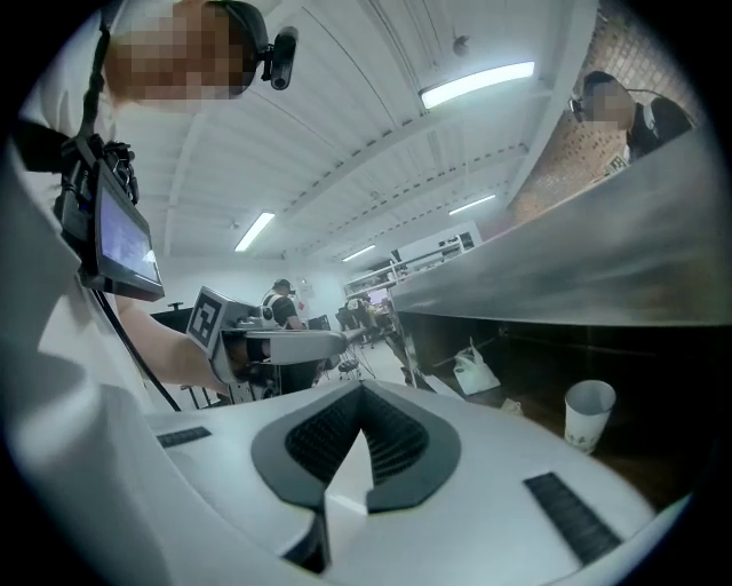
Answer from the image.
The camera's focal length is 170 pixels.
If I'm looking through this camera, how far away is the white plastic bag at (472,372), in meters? 0.368 meters
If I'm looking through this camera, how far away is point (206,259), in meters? 2.639 meters
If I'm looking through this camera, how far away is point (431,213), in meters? 3.639 meters
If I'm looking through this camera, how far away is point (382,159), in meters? 1.956 meters
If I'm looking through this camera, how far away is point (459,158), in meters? 2.076 meters
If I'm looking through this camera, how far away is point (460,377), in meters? 0.419 meters
